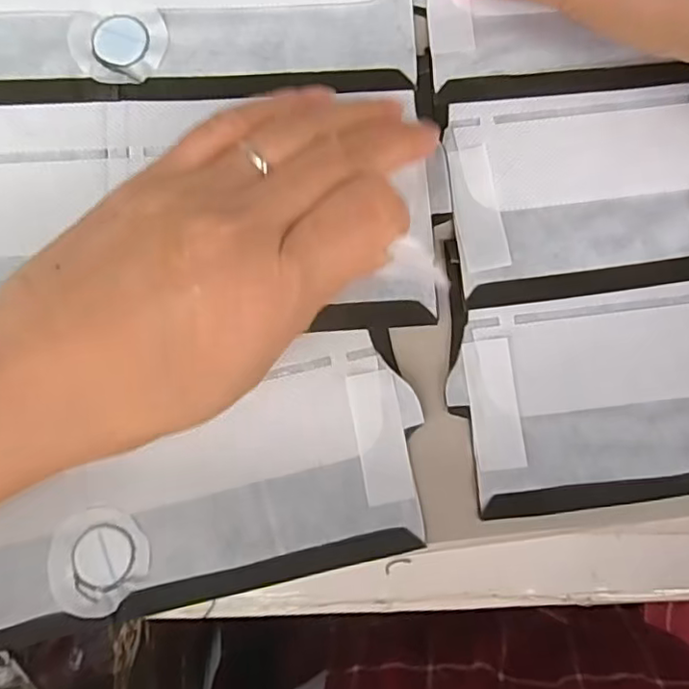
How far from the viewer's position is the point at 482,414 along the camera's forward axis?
9.59 inches

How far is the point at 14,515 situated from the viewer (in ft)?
0.799

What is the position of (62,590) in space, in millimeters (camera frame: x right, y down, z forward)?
(-102, 85, 246)

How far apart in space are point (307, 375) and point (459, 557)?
0.351ft

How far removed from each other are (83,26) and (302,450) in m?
0.187

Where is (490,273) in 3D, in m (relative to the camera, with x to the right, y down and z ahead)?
(0.059, -0.030, 0.236)

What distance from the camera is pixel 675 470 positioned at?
0.242 m

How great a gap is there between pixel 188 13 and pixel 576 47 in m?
0.158

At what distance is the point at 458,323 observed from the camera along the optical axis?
0.241 meters

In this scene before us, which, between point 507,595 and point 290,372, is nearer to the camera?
point 290,372

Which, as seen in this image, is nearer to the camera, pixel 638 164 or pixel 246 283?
pixel 246 283

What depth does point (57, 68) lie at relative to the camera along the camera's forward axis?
22.5cm

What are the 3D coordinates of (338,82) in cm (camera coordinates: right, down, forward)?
(-0.2, -10.7, 23.0)

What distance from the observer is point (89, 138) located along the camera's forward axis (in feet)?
0.756

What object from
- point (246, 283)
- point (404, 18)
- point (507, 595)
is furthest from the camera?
point (507, 595)

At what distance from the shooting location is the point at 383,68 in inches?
8.94

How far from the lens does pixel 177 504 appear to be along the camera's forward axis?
24.6 cm

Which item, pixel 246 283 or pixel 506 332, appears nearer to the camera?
pixel 246 283

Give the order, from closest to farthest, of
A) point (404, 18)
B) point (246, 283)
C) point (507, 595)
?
point (246, 283) < point (404, 18) < point (507, 595)

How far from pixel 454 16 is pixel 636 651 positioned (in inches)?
11.40

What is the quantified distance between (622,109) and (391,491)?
18.0 centimetres

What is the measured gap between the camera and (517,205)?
0.235 metres

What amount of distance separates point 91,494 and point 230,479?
0.165 ft
